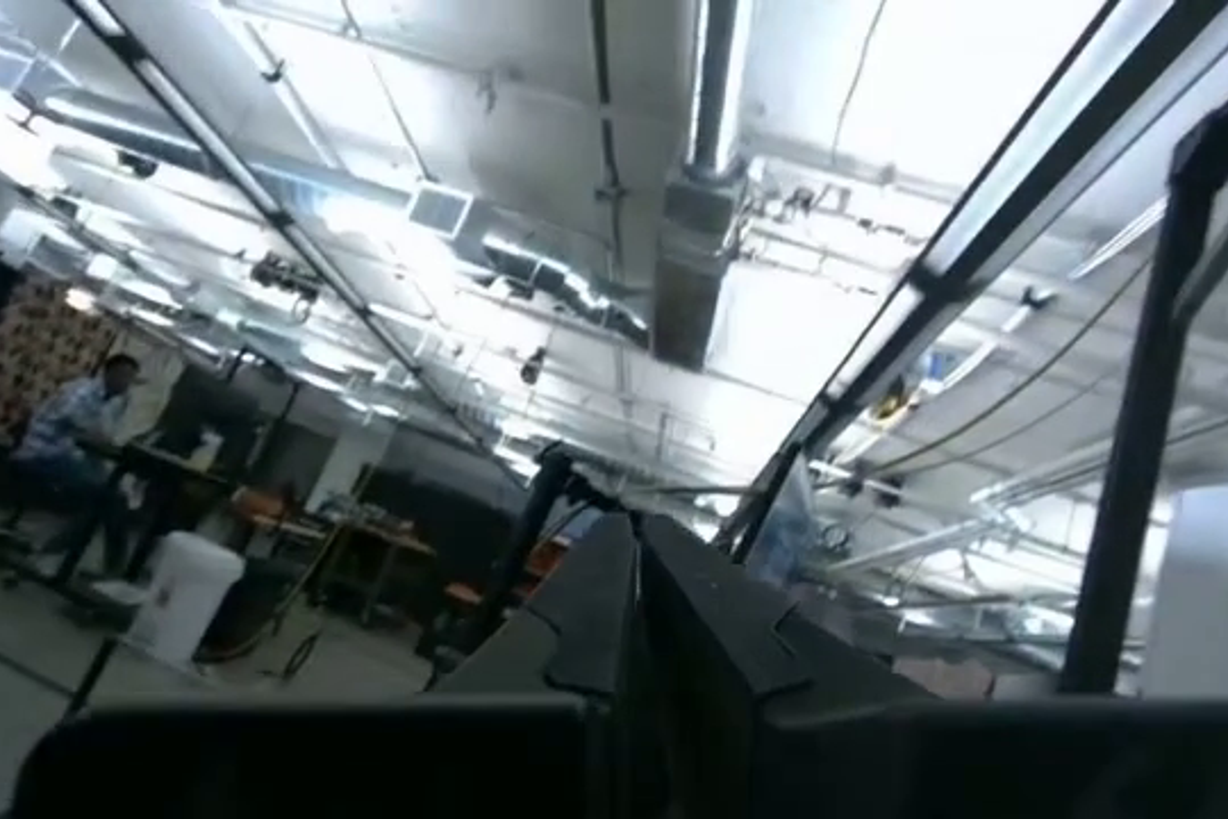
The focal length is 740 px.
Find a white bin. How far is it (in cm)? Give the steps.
Position in the image: (196, 569)
Endpoints: (152, 583), (213, 614)
Size in the image = √((213 − 152)² + (614 − 583)²) = 68 px
True size ≈ 36.2 cm
Distance = focal length × true size ÷ size in the image = 740 × 36.2 ÷ 68 = 393.9 cm
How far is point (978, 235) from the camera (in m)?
2.57
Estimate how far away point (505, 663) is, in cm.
6.3
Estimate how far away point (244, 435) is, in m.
4.61
